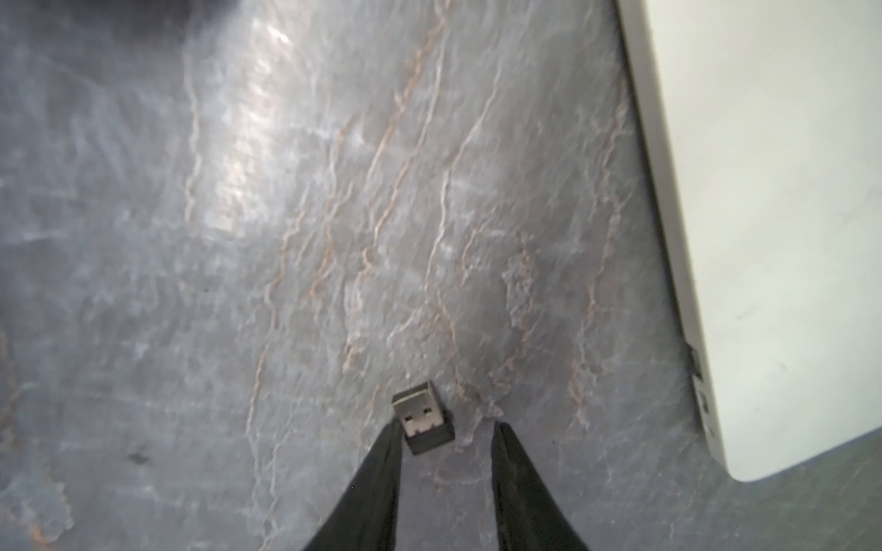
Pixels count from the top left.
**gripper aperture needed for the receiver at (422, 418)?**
1.4 cm

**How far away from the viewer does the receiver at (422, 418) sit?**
9.4 cm

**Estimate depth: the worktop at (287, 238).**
7.6 cm

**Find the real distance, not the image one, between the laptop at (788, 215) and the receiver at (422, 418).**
10.5 cm

